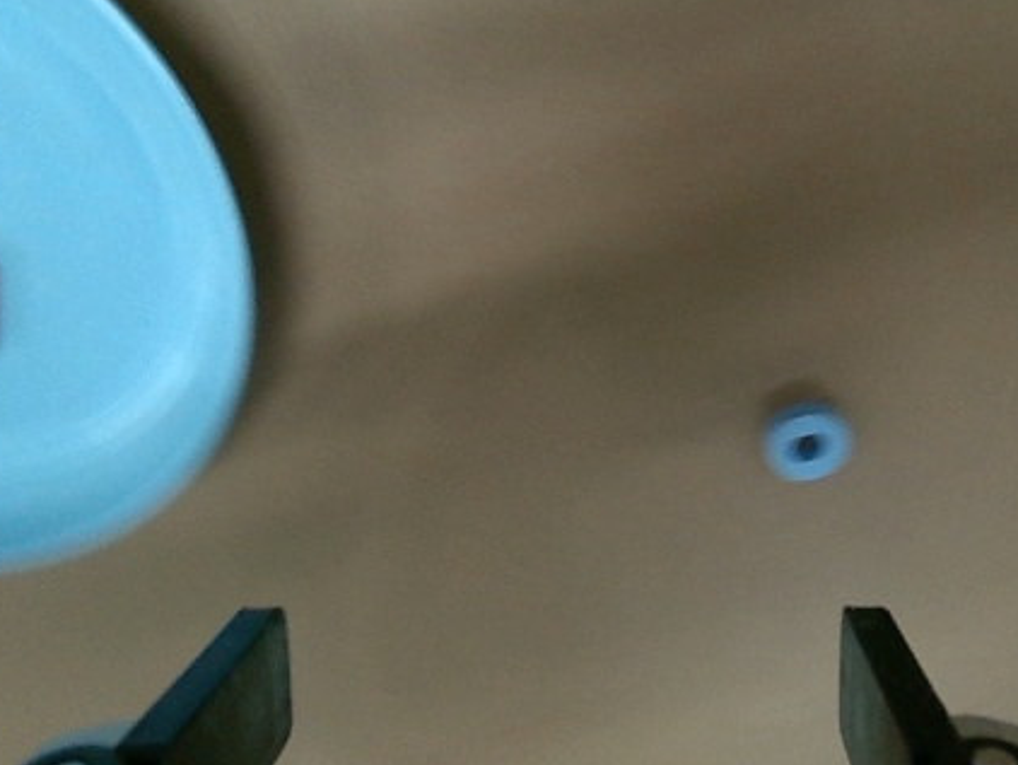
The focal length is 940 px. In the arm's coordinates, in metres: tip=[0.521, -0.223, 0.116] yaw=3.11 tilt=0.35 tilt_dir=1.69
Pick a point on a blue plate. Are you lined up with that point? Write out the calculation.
Blue plate: at (66, 409)
Going straight down, the gripper lands at: (567, 309)
Error right in the image ≈ -0.148 m
Error up in the image ≈ -0.022 m
Image right, in the arm's axes = (cos(yaw), sin(yaw)) = (cos(3.11), sin(3.11)) = (-1.000, 0.032)
Image up, in the arm's axes = (-sin(yaw), cos(yaw)) = (-0.032, -1.000)
Move = error right × image right + error up × image up = -0.148 × (-1.000, 0.032) + (-0.022) × (-0.032, -1.000) = (0.149, 0.017) m
New position = tip + move = (0.521, -0.223) + (0.149, 0.017) = (0.670, -0.206) m
Length of the move = √(0.149² + 0.017²) = 0.150 m
Lined up (within 0.02 m)? 0.150 ≥ 0.02, so no
